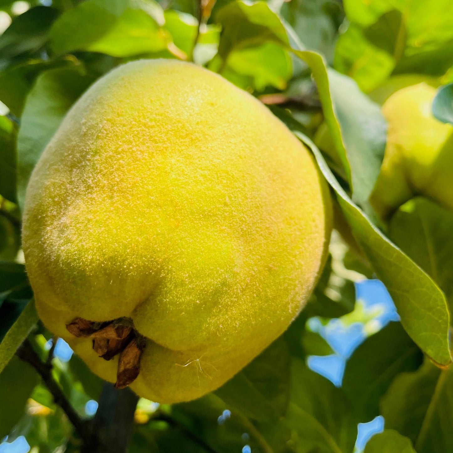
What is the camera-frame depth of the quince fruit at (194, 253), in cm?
26.1
